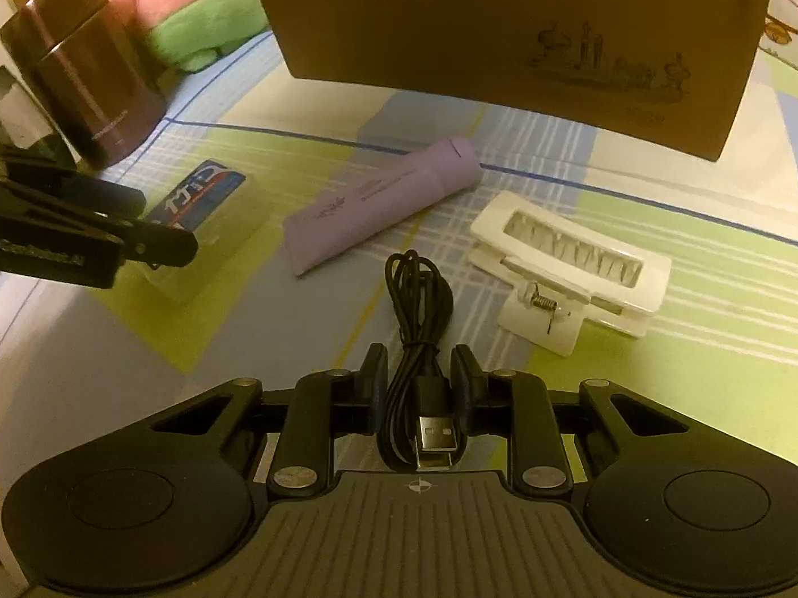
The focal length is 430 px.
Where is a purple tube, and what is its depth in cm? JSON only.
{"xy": [380, 207], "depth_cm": 21.0}
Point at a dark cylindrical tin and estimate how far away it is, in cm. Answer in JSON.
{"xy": [85, 71], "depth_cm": 26.0}
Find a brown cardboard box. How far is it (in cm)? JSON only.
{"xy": [510, 37], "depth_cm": 21.9}
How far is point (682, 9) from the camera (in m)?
0.151
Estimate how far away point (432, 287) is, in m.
0.165
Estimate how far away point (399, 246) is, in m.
0.215
